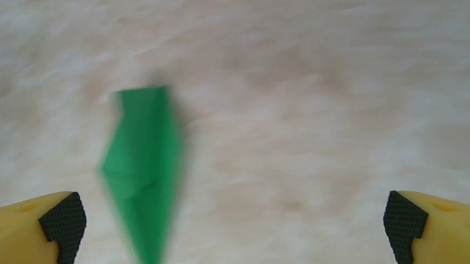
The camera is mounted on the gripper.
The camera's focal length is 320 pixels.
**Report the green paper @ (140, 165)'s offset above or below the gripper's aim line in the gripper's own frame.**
138 mm down.

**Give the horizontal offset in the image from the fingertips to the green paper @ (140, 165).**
95 mm left.

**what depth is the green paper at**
~322 mm.

